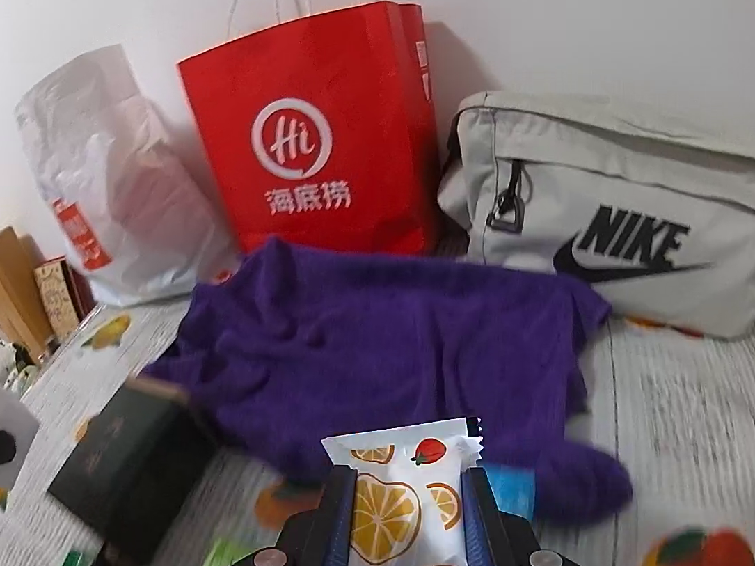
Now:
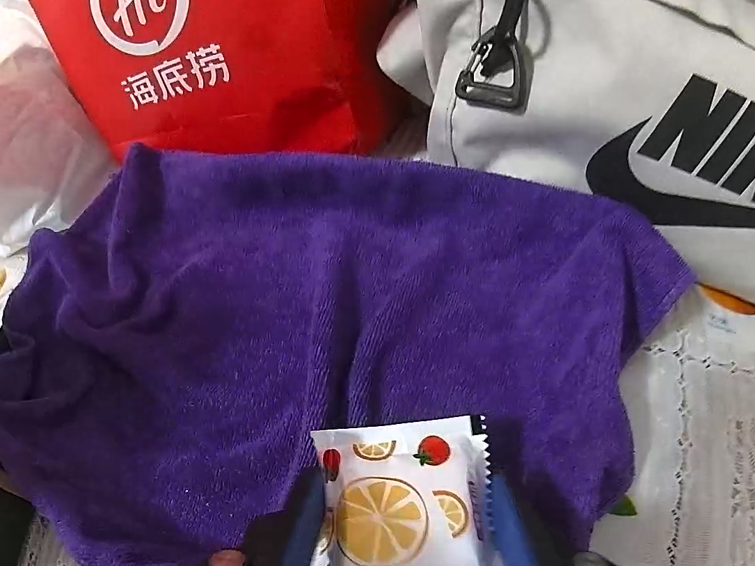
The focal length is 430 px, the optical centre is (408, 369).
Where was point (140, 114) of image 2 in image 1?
[276, 216]
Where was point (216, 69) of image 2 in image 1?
[341, 197]
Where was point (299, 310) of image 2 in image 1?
[407, 338]
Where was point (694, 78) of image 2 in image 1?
[600, 207]
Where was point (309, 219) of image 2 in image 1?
[403, 293]
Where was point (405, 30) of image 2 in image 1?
[454, 183]
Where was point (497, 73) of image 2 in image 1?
[507, 213]
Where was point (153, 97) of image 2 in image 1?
[290, 207]
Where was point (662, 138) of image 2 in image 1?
[587, 239]
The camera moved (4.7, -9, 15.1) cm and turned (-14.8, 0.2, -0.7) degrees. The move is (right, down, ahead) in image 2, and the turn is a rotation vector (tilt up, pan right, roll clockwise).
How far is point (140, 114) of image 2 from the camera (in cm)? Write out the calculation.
Match in image 1: (276, 216)
Lens distortion: too large to triangulate
Depth by eye ≈ 21.8 cm
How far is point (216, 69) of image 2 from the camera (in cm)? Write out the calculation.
Match in image 1: (341, 197)
Lens distortion: too large to triangulate
Depth by eye ≈ 18.5 cm
